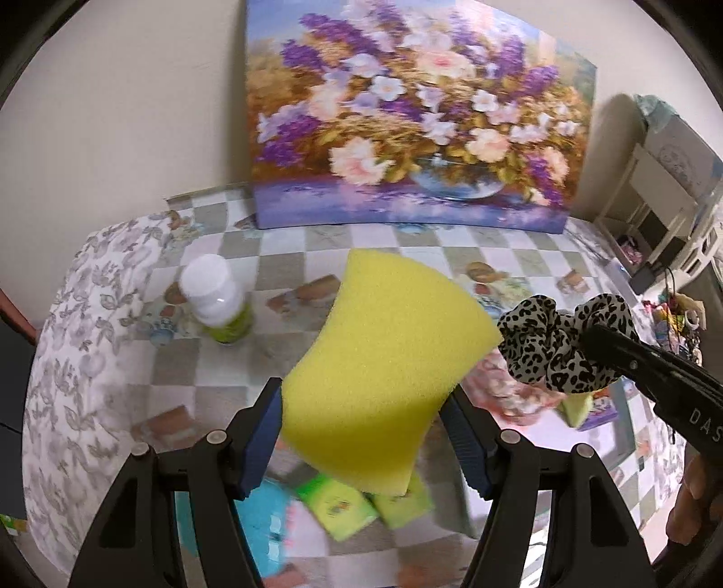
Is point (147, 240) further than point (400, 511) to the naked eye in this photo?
Yes

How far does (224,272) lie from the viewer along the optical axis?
22.3cm

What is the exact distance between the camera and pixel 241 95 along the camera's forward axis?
307mm

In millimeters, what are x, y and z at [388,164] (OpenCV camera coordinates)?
(41, -207, 353)

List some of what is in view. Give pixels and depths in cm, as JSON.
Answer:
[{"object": "flower painting", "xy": [407, 136], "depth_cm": 32.6}, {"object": "yellow sponge", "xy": [384, 362], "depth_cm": 10.6}, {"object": "white-capped bottle", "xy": [217, 303], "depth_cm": 22.9}]

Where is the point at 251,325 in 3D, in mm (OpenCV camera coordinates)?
(-120, 16, 290)

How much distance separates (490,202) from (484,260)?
11.0cm

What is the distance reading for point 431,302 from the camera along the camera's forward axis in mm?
112

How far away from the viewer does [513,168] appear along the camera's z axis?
364mm

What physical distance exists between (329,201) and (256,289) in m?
0.165

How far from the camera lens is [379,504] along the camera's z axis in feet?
0.657

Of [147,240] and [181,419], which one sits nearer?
[181,419]

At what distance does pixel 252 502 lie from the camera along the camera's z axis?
143mm

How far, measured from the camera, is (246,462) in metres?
0.067

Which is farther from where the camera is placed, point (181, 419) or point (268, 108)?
point (268, 108)

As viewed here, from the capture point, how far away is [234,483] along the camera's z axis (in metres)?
0.059

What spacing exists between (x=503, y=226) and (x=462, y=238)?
0.105 metres

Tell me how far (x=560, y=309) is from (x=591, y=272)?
0.578 feet
